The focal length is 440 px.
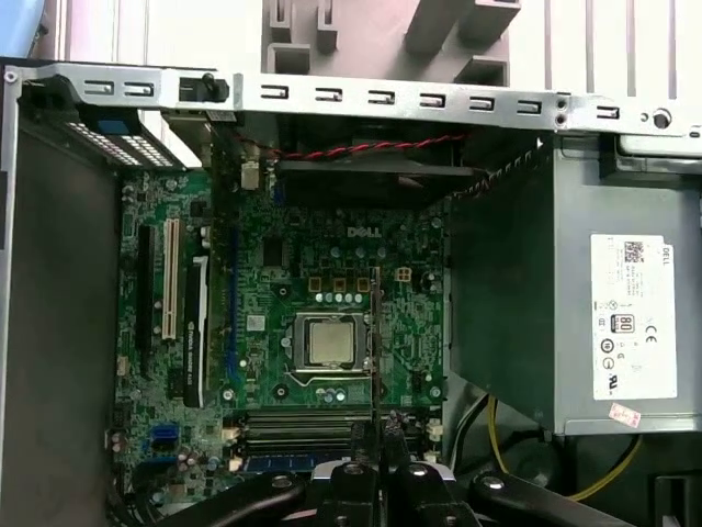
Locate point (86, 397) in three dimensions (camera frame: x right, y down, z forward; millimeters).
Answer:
(-169, 82, 275)

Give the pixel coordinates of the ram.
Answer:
[375, 331]

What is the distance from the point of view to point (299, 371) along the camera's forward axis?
326 millimetres

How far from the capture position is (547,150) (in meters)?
0.210

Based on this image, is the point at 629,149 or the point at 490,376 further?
the point at 490,376

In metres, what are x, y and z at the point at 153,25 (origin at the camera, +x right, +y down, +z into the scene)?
(-0.155, -0.192, 0.339)

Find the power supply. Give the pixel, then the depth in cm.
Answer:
(625, 318), 20.4 cm

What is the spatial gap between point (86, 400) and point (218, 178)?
0.165m

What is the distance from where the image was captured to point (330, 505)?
0.095 meters

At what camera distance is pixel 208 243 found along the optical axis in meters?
0.267

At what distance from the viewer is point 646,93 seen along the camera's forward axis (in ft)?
1.246

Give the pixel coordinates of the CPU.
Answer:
(330, 342)

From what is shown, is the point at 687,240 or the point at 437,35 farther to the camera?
the point at 437,35

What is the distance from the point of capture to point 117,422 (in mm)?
305

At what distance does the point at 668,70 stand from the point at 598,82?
0.225ft

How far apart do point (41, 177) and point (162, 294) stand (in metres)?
0.113

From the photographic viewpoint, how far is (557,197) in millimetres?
204

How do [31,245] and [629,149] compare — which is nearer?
[629,149]

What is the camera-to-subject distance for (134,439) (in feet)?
1.022
